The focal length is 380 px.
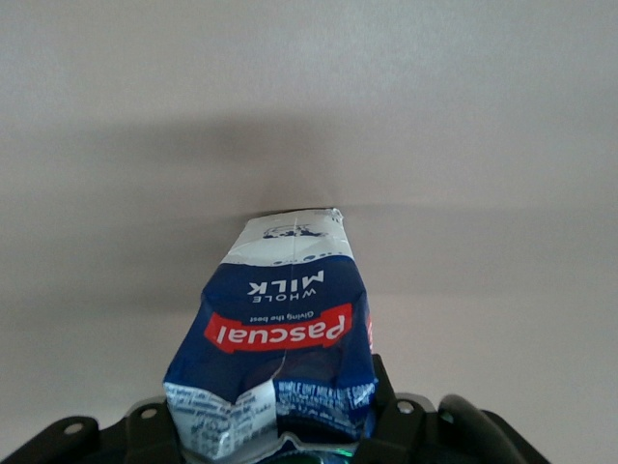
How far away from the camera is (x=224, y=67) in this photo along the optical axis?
25.6cm

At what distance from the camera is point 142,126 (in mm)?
269

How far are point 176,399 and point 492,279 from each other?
29.0 cm

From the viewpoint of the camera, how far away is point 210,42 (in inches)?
9.85

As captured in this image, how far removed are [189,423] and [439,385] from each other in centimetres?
31.5

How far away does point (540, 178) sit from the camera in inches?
11.32

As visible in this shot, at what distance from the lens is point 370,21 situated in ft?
0.811

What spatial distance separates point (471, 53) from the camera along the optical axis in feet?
0.837

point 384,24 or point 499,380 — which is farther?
point 499,380

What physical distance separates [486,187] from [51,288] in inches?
14.45

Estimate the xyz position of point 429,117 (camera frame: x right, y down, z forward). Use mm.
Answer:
(86, -84, 270)

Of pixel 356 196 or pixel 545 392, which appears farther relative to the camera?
pixel 545 392

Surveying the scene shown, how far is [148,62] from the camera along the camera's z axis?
0.833 ft

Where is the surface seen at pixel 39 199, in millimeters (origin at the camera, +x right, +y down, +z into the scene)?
(-211, -26, 287)

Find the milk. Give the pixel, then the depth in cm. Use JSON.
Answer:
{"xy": [280, 328], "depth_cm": 12.5}

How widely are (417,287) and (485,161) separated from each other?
0.378 ft

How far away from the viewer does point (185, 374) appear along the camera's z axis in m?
0.107

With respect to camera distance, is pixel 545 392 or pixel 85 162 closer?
pixel 85 162
